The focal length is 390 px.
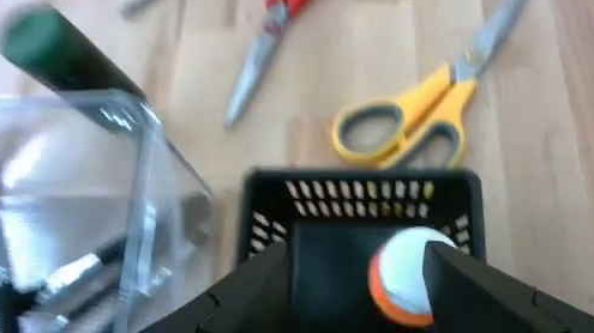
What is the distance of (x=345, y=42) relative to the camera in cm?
27.4

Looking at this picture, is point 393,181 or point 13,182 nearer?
point 393,181

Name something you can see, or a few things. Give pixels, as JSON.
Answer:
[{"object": "white-capped orange paint pot", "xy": [403, 278]}, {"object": "black tray", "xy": [358, 194]}]

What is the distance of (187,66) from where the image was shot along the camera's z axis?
0.966ft

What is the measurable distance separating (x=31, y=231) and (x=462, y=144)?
287mm

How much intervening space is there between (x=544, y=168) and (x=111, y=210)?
0.274m

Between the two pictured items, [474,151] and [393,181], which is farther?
[474,151]

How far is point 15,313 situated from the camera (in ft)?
0.764

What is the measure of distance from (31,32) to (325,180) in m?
0.155

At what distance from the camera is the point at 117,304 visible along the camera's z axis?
0.236 meters

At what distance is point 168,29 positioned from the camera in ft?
1.018

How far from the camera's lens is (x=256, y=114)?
0.883 feet

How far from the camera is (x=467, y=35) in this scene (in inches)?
10.13

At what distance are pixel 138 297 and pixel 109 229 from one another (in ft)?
0.174

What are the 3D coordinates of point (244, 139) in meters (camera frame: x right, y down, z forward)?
(-0.035, -0.018, 0.264)

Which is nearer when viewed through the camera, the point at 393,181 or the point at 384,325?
the point at 393,181

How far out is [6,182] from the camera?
0.291 metres

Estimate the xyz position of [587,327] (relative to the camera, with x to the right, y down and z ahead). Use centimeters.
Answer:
(4.5, 2.5, 5.6)
